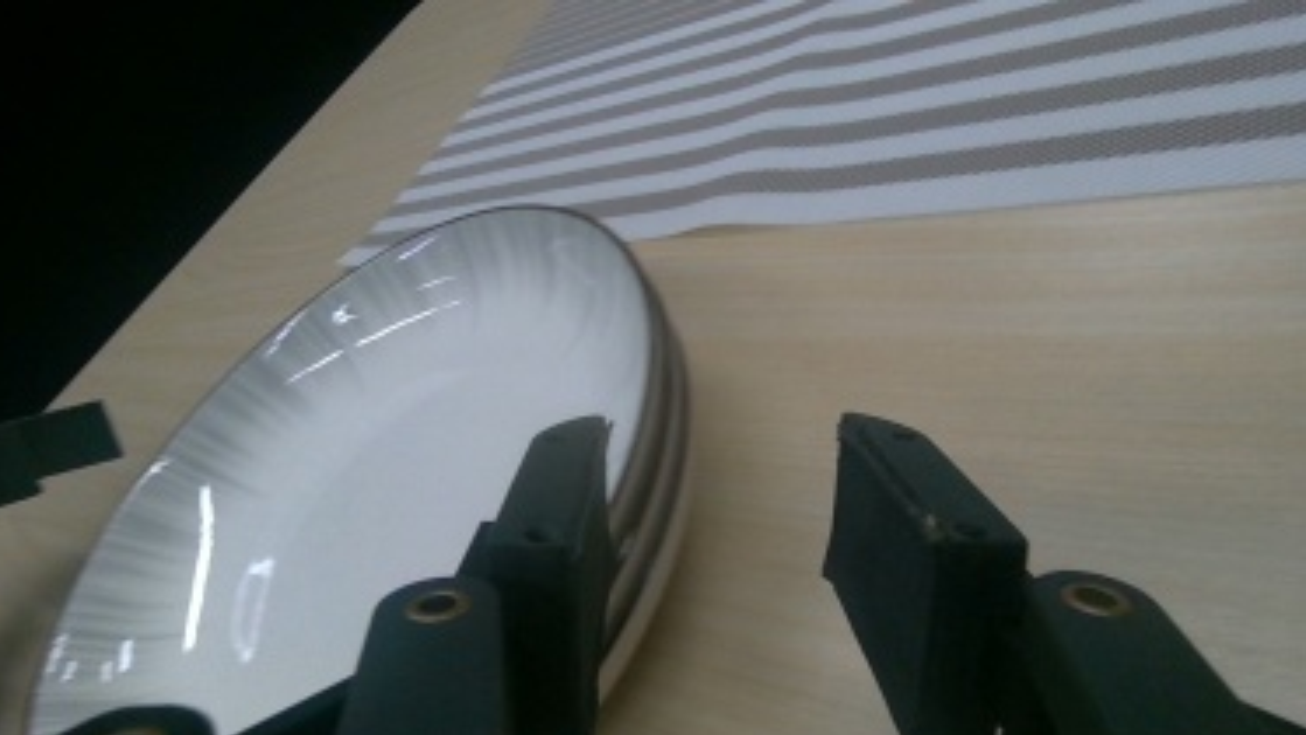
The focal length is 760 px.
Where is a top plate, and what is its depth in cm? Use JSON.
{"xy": [313, 498], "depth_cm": 24.1}
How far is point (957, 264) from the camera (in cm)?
19.4
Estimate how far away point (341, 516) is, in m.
0.23
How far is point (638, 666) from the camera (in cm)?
17.0
